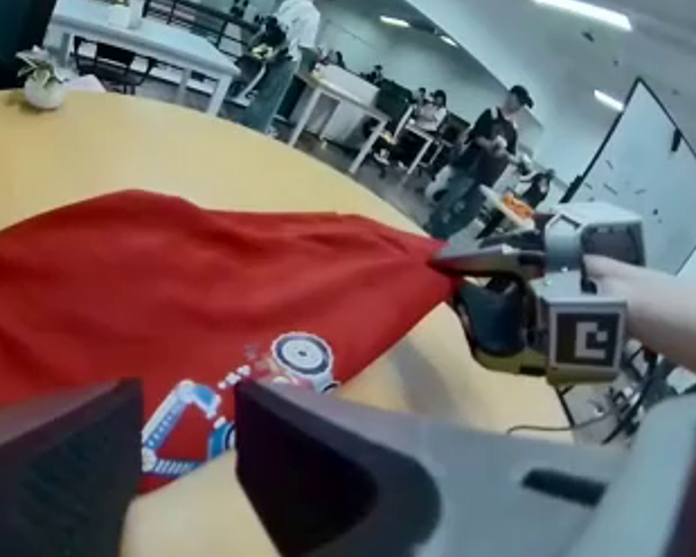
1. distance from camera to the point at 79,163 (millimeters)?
Roughly 279mm.
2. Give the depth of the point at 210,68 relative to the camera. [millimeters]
It's roughly 1245mm from the lens.
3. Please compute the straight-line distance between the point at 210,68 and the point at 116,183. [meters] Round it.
Around 1.30m.
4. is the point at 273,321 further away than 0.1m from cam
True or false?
True.
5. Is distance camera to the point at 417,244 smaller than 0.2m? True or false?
False.
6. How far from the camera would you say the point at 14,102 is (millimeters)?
Close to 271mm.
